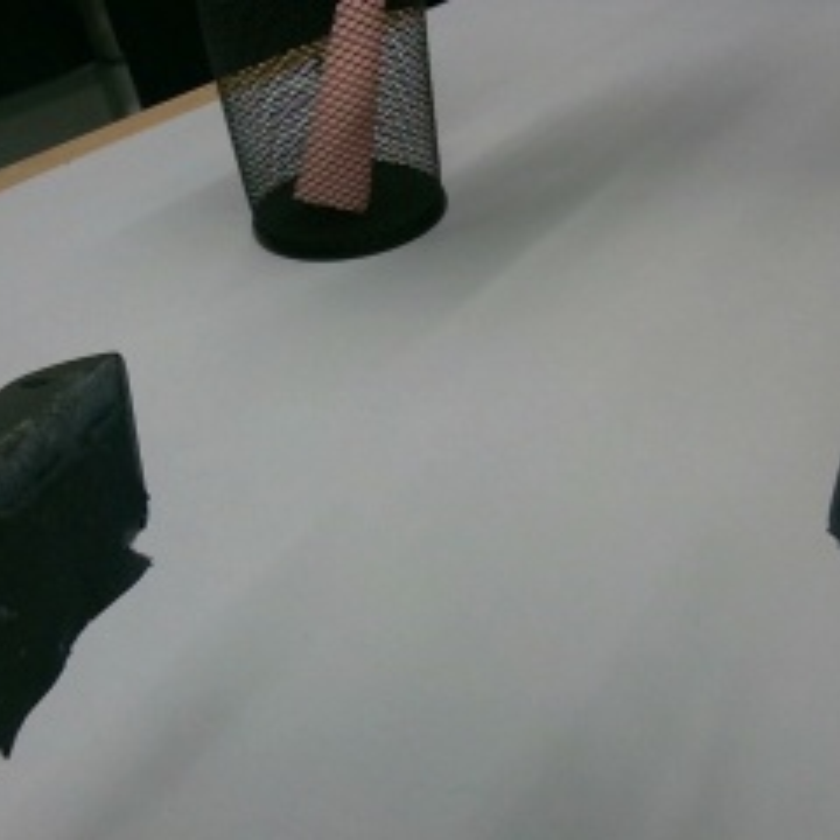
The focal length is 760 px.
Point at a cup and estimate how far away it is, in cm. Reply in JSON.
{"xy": [341, 141], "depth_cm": 27.8}
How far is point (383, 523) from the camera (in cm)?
19.1
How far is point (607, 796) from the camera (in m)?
0.135
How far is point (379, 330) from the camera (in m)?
0.259
